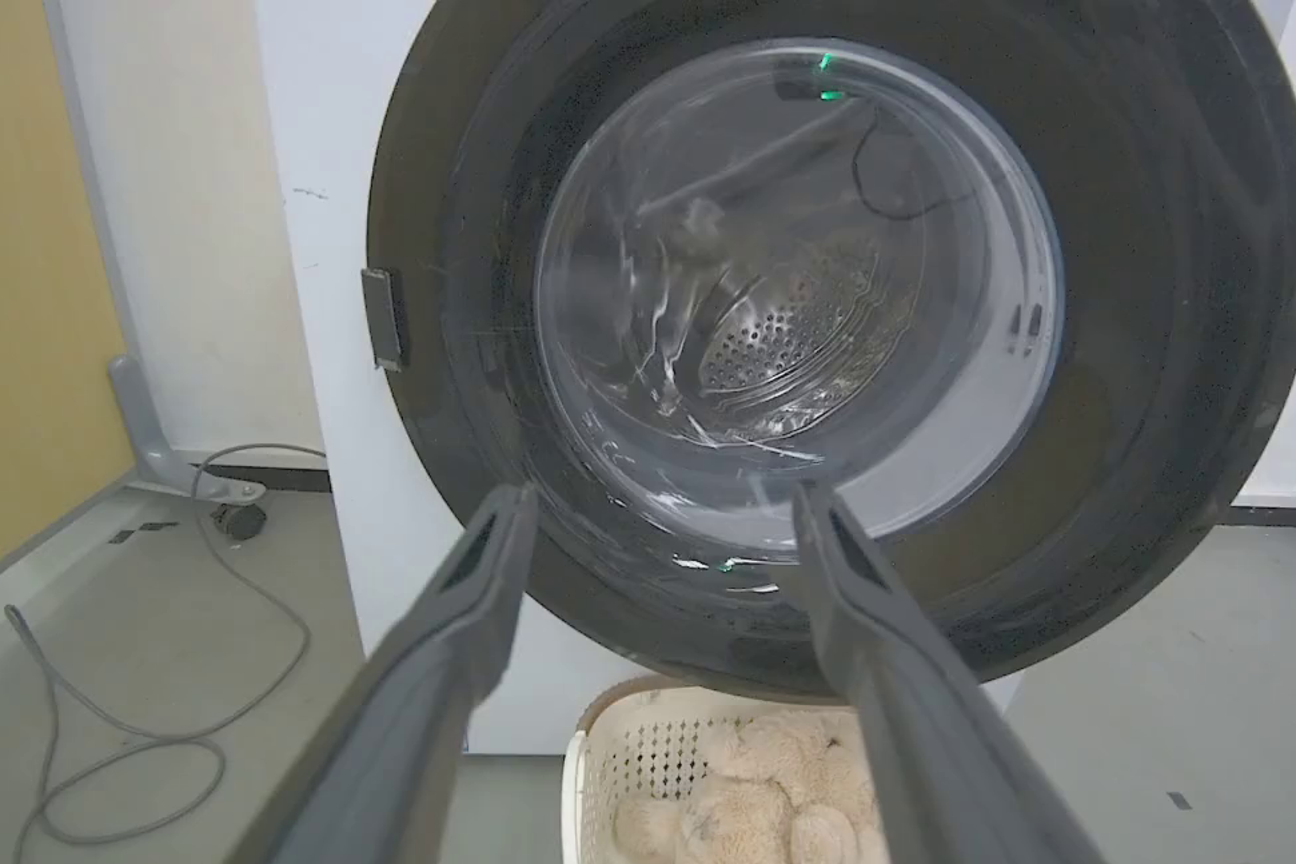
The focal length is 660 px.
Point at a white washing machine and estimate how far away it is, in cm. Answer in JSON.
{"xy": [880, 249], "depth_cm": 46.2}
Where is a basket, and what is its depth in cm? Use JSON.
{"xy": [649, 719], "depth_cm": 58.1}
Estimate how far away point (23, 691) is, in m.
0.70
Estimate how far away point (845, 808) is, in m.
0.50
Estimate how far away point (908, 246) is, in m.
0.46
